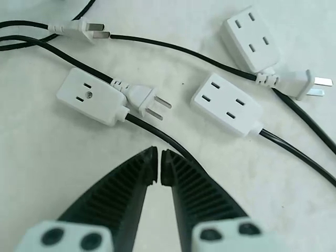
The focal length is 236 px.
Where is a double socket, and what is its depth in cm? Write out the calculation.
Pixel: (227, 104)
Edges: (200, 86), (261, 127)
Span in pixels = √((261 − 200)² + (127 − 86)²) = 73 px
True span ≈ 5.7 cm
Distance = focal length × true span ÷ span in pixels = 236 × 5.7 ÷ 73 = 18.4 cm
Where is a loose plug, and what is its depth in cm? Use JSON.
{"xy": [140, 100], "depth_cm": 19.2}
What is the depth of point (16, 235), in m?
0.18
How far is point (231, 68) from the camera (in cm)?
19.8
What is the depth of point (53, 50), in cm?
20.7
